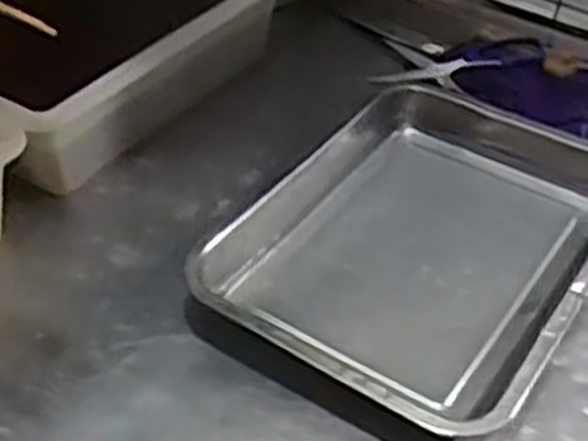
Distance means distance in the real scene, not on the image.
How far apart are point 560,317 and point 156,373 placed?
0.940 ft

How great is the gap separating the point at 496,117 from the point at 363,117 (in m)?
0.121

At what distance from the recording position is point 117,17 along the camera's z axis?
3.357 ft

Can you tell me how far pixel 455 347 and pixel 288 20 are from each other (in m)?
0.483

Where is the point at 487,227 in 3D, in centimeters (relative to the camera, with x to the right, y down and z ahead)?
(16.4, 0.6, 81.1)

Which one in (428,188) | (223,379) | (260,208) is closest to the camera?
(223,379)

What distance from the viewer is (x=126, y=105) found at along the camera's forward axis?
33.72 inches

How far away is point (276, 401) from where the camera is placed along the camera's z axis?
0.663 meters

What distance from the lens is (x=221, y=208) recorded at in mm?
818

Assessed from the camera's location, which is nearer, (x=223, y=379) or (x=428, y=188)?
(x=223, y=379)

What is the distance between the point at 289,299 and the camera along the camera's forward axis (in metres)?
0.715

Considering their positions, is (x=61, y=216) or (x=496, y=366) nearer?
(x=496, y=366)

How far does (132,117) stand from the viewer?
2.848 feet

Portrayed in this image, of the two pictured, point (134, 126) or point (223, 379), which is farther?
point (134, 126)

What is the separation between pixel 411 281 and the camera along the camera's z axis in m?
0.751

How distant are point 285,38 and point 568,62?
0.292 meters

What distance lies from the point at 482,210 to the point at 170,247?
269 mm

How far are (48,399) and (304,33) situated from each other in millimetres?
528

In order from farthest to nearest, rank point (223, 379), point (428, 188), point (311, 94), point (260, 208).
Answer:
1. point (311, 94)
2. point (428, 188)
3. point (260, 208)
4. point (223, 379)

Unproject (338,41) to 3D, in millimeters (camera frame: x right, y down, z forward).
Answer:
(48, -192, 1027)

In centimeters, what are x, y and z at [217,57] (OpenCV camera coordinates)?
(-7.5, -15.9, 93.7)

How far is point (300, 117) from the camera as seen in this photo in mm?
947

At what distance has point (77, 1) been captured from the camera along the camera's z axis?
3.329 feet
